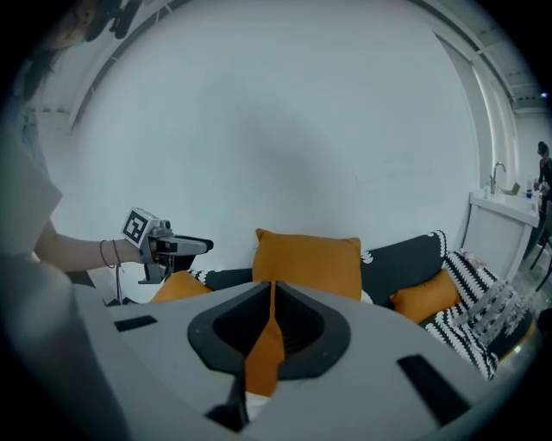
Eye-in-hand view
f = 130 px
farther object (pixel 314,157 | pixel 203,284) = Pixel 203,284
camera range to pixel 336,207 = 44.8 centimeters
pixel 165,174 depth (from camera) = 47.8 centimeters
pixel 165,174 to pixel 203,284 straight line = 54.4 centimeters
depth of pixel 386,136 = 35.0 centimeters
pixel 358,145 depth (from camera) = 37.9 centimeters
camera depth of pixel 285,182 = 44.5 centimeters
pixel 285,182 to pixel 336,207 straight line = 20.8 centimeters
